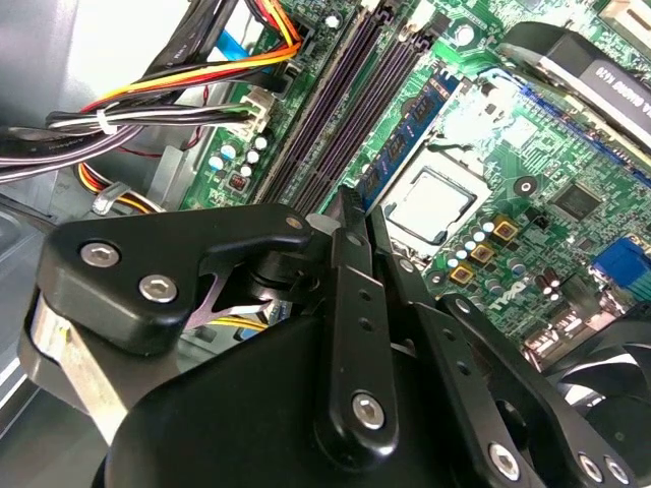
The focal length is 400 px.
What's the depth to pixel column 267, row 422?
Maybe 2.5 in.
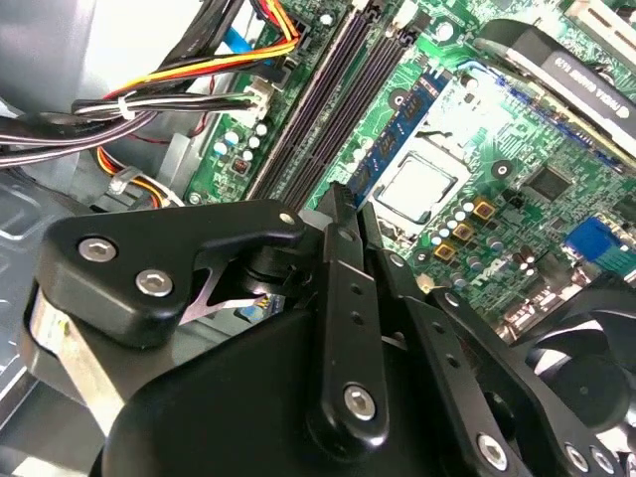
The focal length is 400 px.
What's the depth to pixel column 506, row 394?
Maybe 3.9 in.
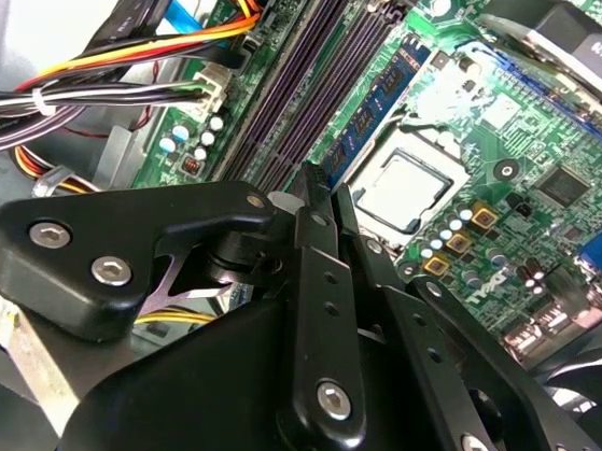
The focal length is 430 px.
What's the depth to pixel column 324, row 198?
Maybe 5.8 in.
